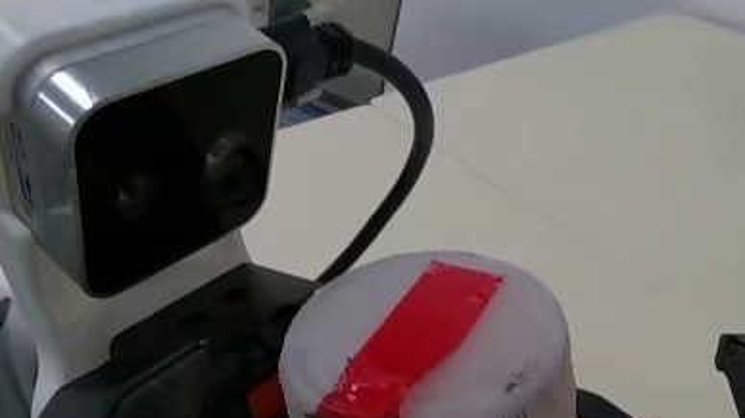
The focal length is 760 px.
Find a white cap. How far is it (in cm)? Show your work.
Location: (452, 340)
Edges: (291, 414), (573, 378)
Size in pixels = √((573 − 291)² + (414 − 378)²) = 284 px
Real size ≈ 3.8 cm
Distance = focal length × real size / size in pixels = 760 × 3.8 / 284 = 10.2 cm
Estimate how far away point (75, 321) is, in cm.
13.9
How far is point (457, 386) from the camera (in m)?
0.09
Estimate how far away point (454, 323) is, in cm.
10.3
